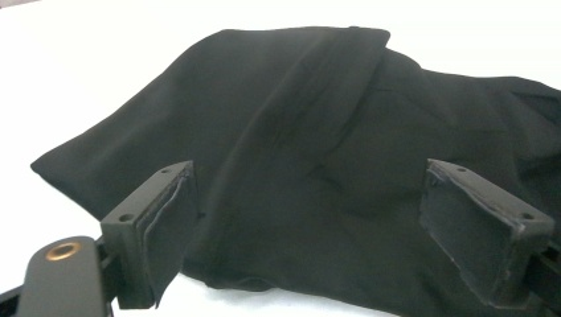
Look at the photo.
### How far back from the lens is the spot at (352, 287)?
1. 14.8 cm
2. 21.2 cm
1

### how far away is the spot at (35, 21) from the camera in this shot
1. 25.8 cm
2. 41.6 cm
1

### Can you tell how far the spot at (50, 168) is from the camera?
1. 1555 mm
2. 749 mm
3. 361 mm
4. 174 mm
4

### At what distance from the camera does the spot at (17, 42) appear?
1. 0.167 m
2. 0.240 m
2

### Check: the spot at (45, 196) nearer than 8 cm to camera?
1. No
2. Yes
1

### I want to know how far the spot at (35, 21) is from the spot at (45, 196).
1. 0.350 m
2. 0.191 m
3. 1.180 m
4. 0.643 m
2

